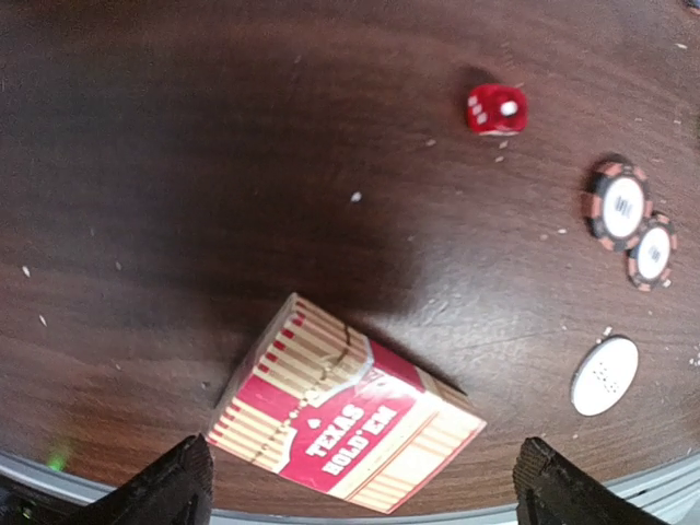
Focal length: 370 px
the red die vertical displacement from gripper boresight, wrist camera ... 9.1 centimeters up
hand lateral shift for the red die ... 4.3 centimeters right
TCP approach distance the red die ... 5.6 centimeters
